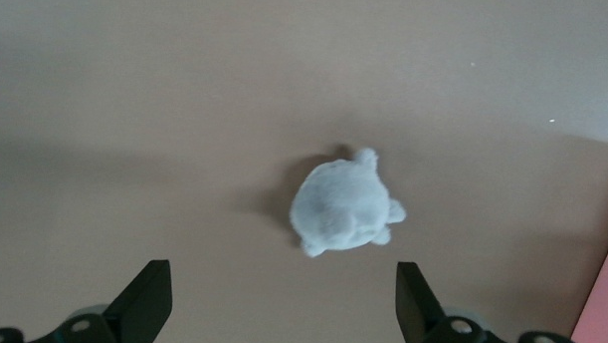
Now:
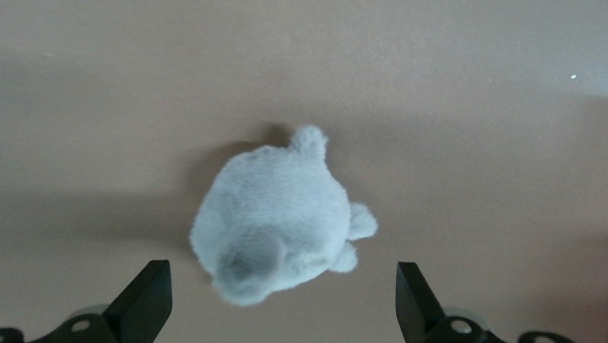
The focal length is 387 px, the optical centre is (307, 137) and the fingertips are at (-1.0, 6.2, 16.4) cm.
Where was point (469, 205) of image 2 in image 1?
[470, 207]
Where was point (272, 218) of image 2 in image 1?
[348, 203]
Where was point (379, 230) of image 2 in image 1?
[406, 218]
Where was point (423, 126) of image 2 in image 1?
[440, 150]
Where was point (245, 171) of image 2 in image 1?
[329, 174]
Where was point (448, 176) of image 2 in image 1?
[456, 186]
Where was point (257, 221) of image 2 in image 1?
[339, 204]
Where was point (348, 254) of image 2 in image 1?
[385, 233]
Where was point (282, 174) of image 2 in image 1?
[352, 178]
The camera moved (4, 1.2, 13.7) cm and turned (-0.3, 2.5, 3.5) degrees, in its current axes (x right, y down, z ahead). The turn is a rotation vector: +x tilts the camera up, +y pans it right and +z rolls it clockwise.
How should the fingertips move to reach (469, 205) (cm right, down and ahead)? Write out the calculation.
Match in image 1: (470, 207)
Lens distortion: small, but the parallax is too slight for a reliable depth
Depth ≈ 31.3 cm
Right of the camera = (x - centre x) × depth / focal length = (469 - 307) × 31.3 / 387 = 13.1 cm
Down from the camera = (y - centre y) × depth / focal length = (205 - 137) × 31.3 / 387 = 5.5 cm
Offset = (right, down, depth) - fingertips = (13.1, 5.5, 31.3) - (-1.0, 6.2, 16.4) = (14.1, -0.7, 14.9) cm
Between the fingers? no
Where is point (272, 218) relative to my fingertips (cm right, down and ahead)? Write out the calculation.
Match in image 1: (348, 203)
Lens distortion: small
Corrected for the turn = (348, 203) rotated by (0.3, -2.5, -3.5) degrees = (335, 199)
Parallax in x = 335 - 272 = 63 px
Pixels from centre = 335 - 307 = 28 px
Depth = (focal length × move right - pixels from centre × move ahead) / parallax = (387 × 4 - 28 × 13.7) / 63 = (1548 - 383.6) / 63 = 1164.4 / 63 = 18.5 cm
Right of the camera = (x - centre x) × depth / focal length = (272 - 307) × 18.5 / 387 = -1.7 cm
Down from the camera = (y - centre y) × depth / focal length = (218 - 137) × 18.5 / 387 = 3.9 cm
Offset = (right, down, depth) - fingertips = (-1.7, 3.9, 18.5) - (-1.0, 6.2, 16.4) = (-0.7, -2.3, 2.1) cm
Between the fingers? no
